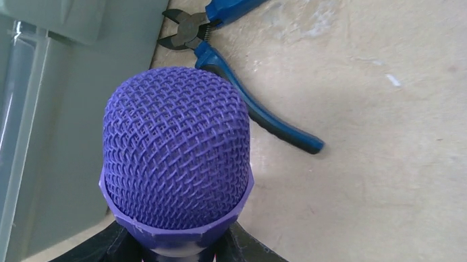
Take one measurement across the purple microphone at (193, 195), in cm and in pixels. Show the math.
Actual size ~ 4.4 cm
Opposite edges: (104, 195), (248, 195)
Apparent size = 248 - 104 = 144 px
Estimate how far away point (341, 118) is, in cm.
18.4
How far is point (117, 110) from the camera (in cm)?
8.0
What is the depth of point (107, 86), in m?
0.20
